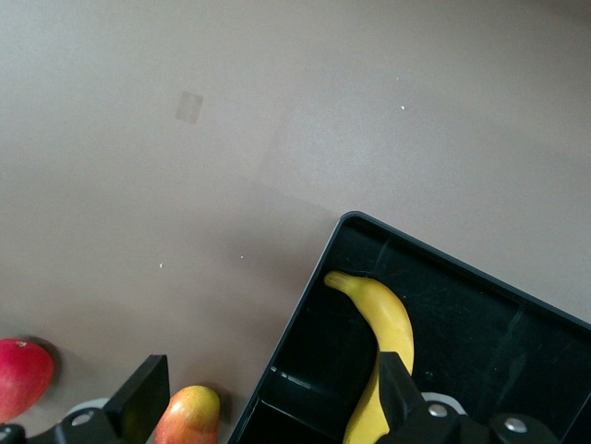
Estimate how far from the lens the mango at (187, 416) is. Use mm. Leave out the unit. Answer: 345
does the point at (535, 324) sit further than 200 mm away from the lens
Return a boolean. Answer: true
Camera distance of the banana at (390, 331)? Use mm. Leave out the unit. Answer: 332
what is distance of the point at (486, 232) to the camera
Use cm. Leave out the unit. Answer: 35.5
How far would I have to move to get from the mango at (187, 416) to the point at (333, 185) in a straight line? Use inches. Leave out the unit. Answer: 10.6
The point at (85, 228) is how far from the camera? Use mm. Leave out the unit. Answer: 386
